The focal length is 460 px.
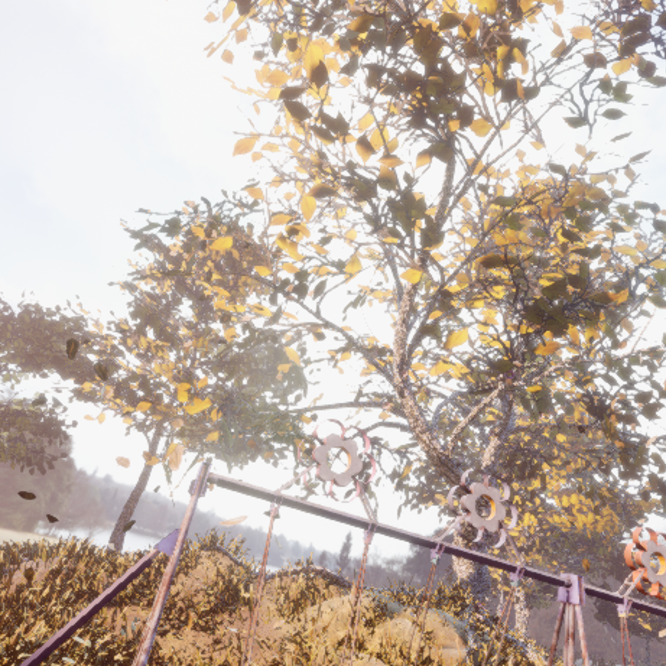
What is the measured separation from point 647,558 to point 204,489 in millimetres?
7515

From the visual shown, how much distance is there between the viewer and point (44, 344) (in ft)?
114

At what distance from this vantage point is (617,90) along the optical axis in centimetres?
1371

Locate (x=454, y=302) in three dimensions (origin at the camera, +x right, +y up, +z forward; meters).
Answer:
(7.39, 1.71, 29.02)

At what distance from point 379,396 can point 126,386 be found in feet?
60.8

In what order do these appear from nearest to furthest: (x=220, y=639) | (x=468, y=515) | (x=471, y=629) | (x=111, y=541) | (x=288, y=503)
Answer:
1. (x=288, y=503)
2. (x=468, y=515)
3. (x=220, y=639)
4. (x=471, y=629)
5. (x=111, y=541)

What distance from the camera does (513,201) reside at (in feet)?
57.3

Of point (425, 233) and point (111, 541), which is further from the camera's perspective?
point (111, 541)

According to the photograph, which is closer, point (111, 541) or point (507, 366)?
point (507, 366)

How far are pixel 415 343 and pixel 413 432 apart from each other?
12.9 feet

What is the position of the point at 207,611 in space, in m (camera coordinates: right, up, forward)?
(-4.80, -10.67, 16.49)

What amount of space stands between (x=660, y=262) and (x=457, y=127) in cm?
957

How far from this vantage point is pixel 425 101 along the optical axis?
15840 millimetres

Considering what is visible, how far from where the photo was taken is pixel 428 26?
13536 millimetres

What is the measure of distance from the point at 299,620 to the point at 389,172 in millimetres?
16253

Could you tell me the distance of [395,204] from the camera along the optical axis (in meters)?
18.1

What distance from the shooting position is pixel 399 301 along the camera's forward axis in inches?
895

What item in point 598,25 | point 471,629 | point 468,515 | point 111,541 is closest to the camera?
point 468,515

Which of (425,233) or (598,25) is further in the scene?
(425,233)

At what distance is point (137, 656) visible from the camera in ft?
15.7

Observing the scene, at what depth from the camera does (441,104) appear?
1468cm

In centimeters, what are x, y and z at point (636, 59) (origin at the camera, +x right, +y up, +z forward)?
(765, 681, 1279)

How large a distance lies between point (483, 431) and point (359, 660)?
56.6ft
